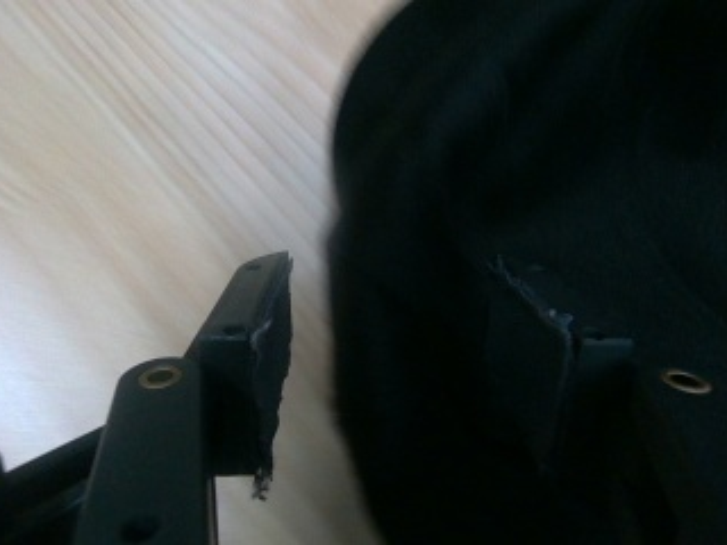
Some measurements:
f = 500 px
> Distance of the surface at column 437, row 250 relative to the surface at column 296, row 121? A rough figure will do.
7 centimetres
> Estimate how far the surface at column 162, row 269 lies from the surface at column 453, row 269 in the physical scene. A rough figure will do.
9 centimetres
> what depth is the surface at column 67, row 69 at
A rough figure will do.
16 centimetres
> 10 centimetres: is the surface at column 296, row 121 farther than that from the camera? Return a boolean.
true
> How much further from the camera does the surface at column 162, row 269 appear to be than the surface at column 535, row 291? A rough figure will do.
6 centimetres
> Checking: how far is the surface at column 437, row 250 from my camera right now? A rough figure will do.
16 centimetres
